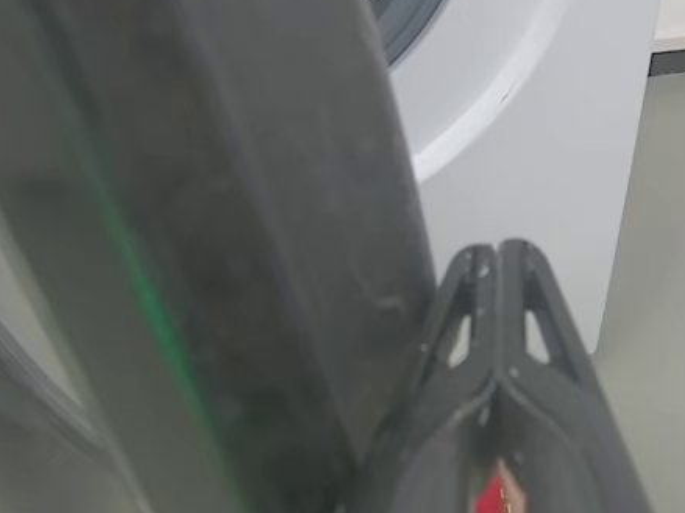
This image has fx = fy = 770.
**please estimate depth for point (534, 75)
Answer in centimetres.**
51.9 centimetres

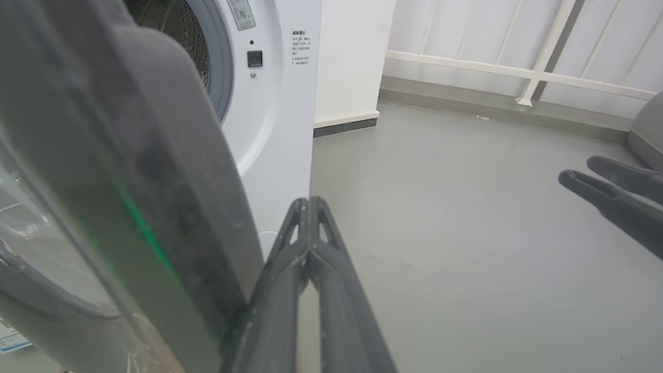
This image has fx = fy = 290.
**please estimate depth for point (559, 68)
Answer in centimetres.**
169.9 centimetres

